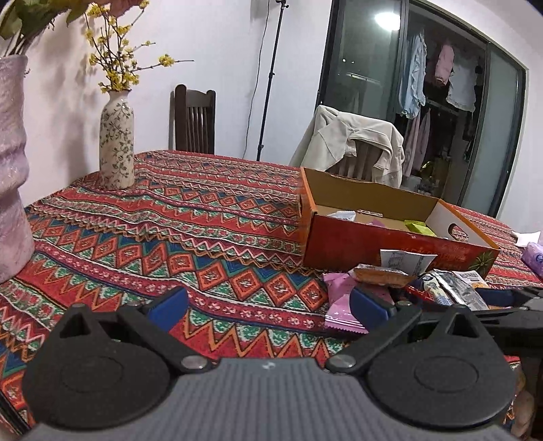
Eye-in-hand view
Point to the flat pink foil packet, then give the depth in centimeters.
(x=339, y=305), 21 cm
